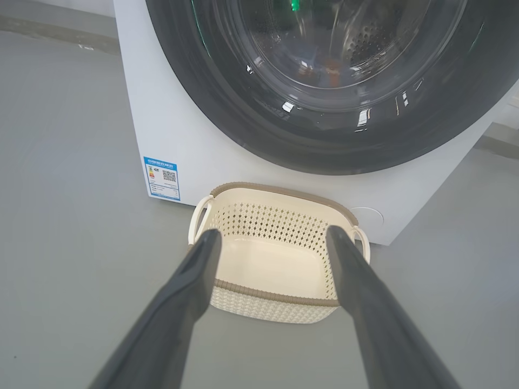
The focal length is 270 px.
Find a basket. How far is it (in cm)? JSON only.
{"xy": [272, 220], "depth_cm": 54.7}
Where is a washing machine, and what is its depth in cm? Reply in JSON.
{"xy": [330, 99], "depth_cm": 39.5}
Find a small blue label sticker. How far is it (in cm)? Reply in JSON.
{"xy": [162, 170], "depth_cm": 51.0}
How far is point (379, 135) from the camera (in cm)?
38.4
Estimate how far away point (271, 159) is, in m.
0.43
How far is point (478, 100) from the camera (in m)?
0.33
